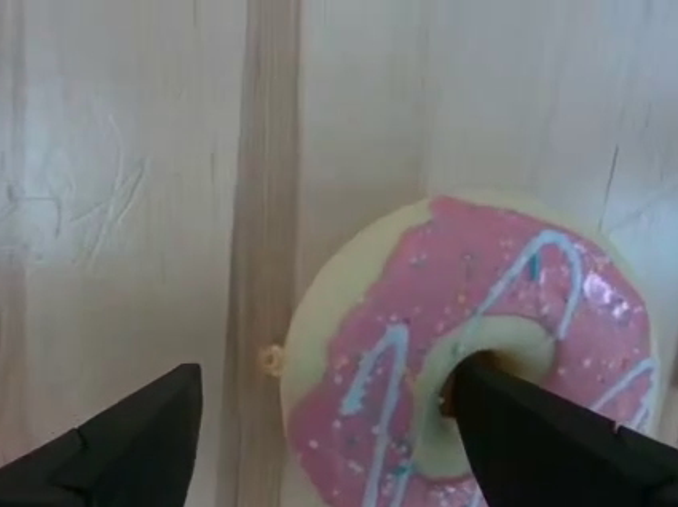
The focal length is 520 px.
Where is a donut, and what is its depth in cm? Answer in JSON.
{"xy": [469, 276], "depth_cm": 9.3}
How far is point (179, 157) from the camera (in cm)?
11.1
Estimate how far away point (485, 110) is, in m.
0.120
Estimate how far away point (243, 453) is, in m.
0.128
